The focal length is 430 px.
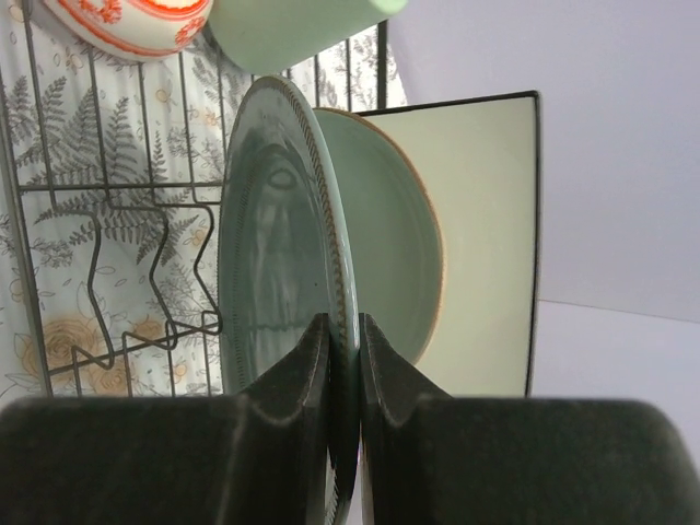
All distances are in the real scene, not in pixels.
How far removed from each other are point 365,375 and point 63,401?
0.06 m

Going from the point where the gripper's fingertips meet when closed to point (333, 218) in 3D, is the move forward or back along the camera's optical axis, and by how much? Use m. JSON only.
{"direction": "back", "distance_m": 0.030}

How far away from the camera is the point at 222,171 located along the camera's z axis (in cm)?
35.6

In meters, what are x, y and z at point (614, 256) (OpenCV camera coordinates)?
(0.356, -0.015, 0.576)

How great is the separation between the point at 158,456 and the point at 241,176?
210mm

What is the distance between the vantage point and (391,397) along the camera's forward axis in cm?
7.7

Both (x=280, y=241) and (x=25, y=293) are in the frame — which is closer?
(x=280, y=241)

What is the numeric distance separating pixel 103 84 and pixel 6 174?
84 mm

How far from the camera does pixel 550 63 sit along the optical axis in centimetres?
46.1

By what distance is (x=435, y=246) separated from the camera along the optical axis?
221 millimetres

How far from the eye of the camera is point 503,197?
26.8cm

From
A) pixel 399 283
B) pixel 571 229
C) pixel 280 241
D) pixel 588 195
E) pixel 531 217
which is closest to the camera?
pixel 280 241

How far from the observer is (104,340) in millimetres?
296

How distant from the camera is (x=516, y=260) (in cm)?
27.2

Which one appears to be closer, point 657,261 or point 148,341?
point 148,341

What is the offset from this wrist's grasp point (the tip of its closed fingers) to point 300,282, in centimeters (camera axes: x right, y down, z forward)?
(-2.1, -1.2, 4.5)

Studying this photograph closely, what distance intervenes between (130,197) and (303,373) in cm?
26.5

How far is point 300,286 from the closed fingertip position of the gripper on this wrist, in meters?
0.05

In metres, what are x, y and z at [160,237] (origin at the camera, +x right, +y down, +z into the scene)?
(-0.142, -0.022, 0.320)

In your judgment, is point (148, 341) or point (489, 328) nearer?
point (489, 328)

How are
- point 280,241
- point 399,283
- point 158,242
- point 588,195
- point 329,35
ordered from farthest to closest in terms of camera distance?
point 588,195 > point 158,242 > point 329,35 > point 399,283 > point 280,241

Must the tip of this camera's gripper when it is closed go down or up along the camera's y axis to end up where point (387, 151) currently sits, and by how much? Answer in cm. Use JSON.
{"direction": "up", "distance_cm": 8.1}

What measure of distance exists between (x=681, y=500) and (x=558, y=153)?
0.56 meters

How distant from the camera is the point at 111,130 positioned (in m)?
0.29

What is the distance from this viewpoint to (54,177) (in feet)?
0.87

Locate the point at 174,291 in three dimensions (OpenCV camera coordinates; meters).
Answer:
(-0.137, 0.019, 0.333)

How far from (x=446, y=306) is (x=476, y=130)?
11.7 cm
